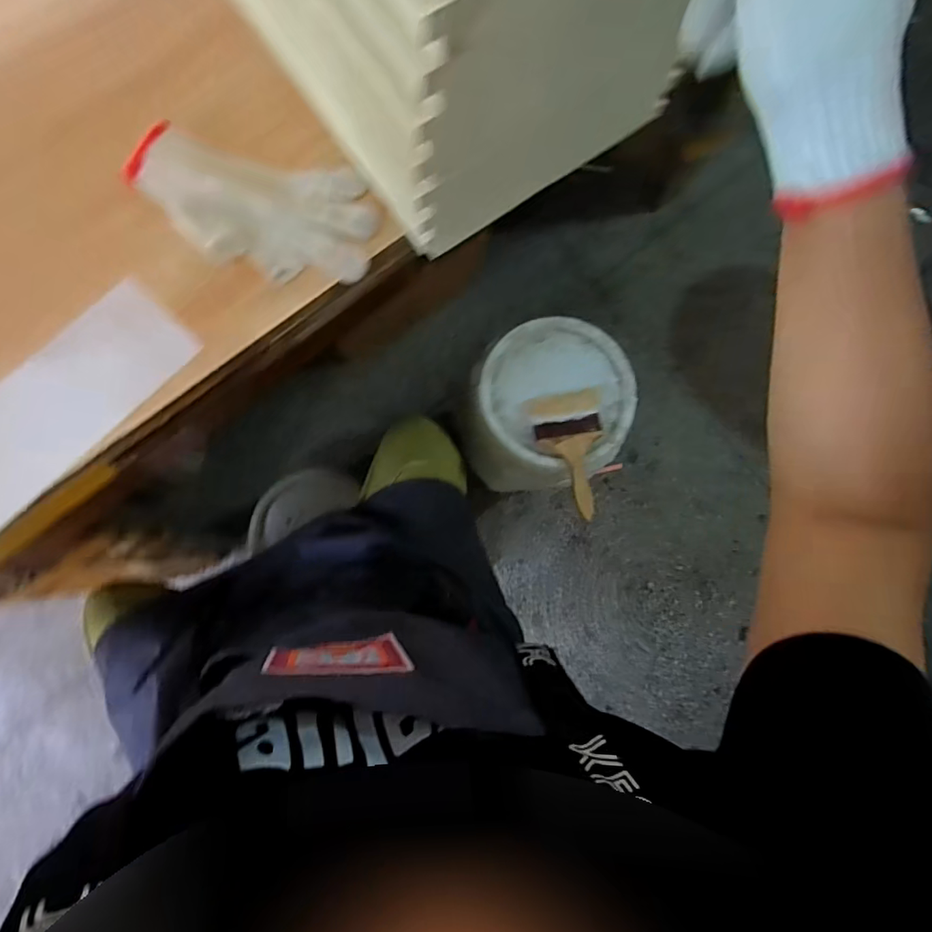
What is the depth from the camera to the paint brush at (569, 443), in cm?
79.5
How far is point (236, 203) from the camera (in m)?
0.42
